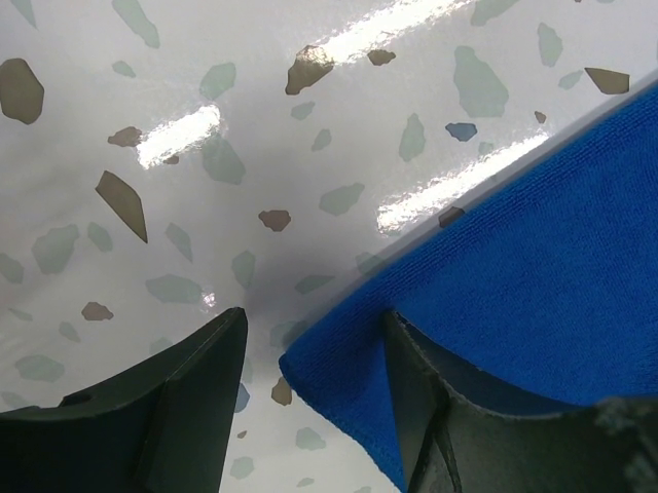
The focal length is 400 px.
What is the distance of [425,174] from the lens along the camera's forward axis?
14.5cm

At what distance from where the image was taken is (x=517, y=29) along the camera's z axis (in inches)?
5.14

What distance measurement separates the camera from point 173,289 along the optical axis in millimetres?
152

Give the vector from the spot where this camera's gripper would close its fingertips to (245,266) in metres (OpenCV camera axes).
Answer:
(-0.026, -0.018, 0.003)

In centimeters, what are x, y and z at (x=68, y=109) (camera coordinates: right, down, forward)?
(-8.6, -4.5, 12.8)

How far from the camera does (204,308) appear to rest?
15.6cm

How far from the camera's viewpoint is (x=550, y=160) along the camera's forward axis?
143 mm

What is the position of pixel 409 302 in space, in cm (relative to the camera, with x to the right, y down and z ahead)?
(2.9, 2.0, 15.6)

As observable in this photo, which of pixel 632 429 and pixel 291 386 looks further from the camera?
pixel 291 386

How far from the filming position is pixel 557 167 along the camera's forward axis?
0.470 ft

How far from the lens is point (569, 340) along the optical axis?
6.71 inches

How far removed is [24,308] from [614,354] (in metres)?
0.243

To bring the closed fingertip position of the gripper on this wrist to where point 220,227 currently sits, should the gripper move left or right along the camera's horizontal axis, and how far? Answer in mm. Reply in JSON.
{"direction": "left", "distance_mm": 34}

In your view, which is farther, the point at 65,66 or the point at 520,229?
the point at 520,229

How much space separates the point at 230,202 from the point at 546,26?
122 millimetres

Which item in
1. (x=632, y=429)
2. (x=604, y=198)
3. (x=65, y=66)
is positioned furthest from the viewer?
(x=604, y=198)

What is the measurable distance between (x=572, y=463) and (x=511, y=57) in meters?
0.133

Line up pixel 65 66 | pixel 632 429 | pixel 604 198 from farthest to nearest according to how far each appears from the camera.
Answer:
pixel 604 198 > pixel 65 66 > pixel 632 429

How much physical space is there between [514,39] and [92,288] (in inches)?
6.84

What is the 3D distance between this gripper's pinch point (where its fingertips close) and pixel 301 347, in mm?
17

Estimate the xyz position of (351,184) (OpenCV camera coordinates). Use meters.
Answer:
(0.006, -0.024, 0.144)

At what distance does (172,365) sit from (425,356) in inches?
2.32

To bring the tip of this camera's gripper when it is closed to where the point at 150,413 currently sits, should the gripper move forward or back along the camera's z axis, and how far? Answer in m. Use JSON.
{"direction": "back", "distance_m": 0.080}

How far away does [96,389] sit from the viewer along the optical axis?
7.7 centimetres

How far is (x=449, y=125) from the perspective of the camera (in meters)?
0.140
